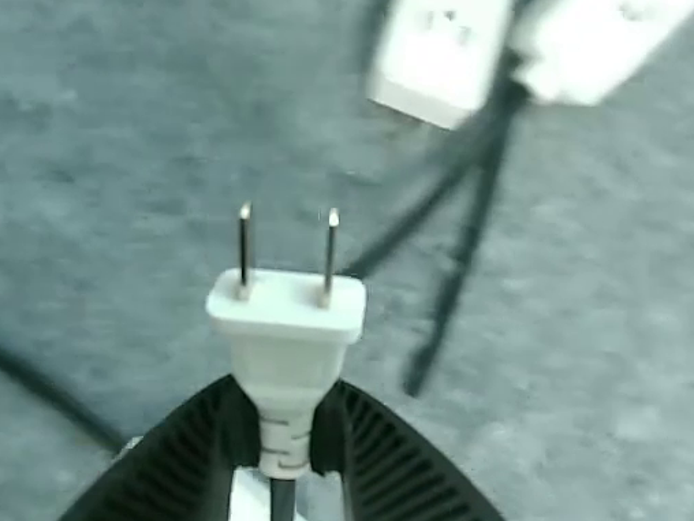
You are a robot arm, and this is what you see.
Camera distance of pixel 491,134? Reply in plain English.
Roughly 19.1 centimetres.
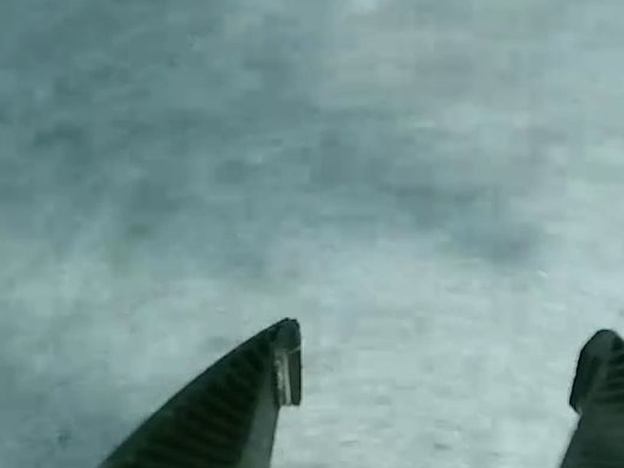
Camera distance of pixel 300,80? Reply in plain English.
Roughly 11.6 centimetres.
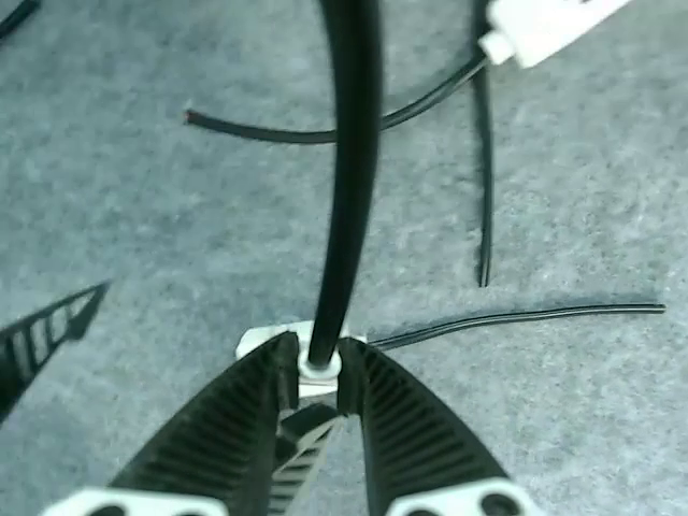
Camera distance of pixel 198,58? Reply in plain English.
Roughly 20.2 centimetres.
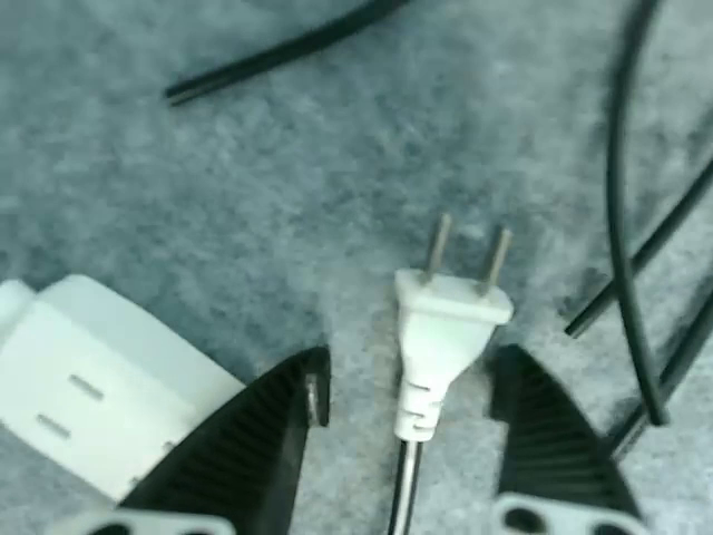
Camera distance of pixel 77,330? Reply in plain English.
Roughly 9.6 centimetres.
